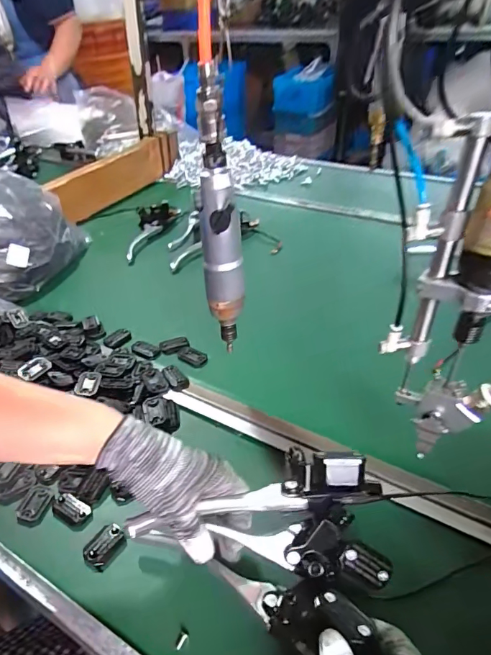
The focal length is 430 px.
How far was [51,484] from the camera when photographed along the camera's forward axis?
416mm

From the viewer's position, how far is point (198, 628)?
30.4 centimetres

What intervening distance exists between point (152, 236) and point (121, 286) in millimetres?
145

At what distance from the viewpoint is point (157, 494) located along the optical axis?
0.290m

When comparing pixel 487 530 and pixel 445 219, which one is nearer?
pixel 445 219

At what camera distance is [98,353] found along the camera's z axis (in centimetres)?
58.4

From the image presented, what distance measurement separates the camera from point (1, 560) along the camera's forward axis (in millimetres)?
342

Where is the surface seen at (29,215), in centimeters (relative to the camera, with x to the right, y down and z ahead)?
(-38.0, -18.1, 76.3)

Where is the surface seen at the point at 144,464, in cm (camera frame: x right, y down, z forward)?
(-7.5, 10.0, 29.2)

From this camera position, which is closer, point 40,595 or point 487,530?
point 40,595

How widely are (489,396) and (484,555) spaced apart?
0.149 meters

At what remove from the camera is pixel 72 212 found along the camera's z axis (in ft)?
3.177

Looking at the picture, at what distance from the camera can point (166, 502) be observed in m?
0.289

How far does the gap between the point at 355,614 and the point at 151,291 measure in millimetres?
643

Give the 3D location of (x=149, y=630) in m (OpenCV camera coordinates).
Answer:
(-0.079, 0.250, 0.304)

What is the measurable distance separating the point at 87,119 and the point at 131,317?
0.862 meters

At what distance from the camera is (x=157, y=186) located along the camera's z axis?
3.789 ft

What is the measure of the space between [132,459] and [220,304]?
0.712ft

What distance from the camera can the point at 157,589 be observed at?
1.094ft

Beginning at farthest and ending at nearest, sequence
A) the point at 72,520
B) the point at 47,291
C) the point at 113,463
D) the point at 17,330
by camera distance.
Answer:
1. the point at 47,291
2. the point at 17,330
3. the point at 72,520
4. the point at 113,463

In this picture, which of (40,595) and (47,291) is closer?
(40,595)

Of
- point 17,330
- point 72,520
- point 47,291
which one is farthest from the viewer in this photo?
point 47,291

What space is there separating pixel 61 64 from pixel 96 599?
5.720 feet
